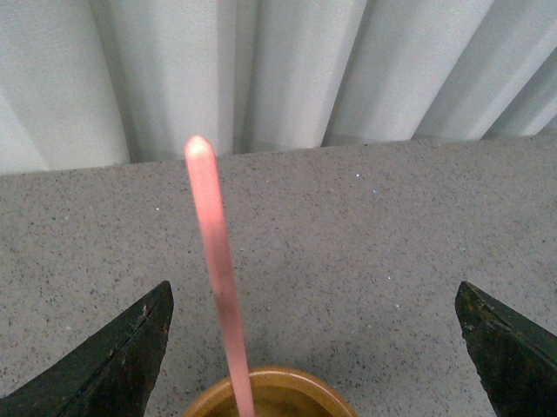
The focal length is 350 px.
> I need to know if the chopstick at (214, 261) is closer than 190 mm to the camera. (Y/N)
Y
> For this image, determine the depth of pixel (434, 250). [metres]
Looks like 0.353 m.
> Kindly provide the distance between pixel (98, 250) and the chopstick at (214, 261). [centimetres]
Somewhere around 24.4 cm.
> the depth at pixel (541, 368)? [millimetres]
Approximately 71 mm.
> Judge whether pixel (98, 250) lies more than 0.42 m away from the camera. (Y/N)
N
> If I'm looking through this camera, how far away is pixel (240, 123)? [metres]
Close to 0.388 m.
